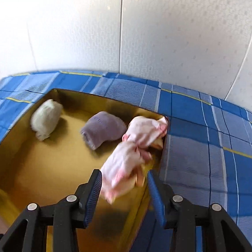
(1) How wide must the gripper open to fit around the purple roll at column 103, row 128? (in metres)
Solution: 0.054
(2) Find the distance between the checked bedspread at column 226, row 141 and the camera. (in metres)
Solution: 0.265
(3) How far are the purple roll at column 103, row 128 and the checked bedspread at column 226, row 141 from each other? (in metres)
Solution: 0.289
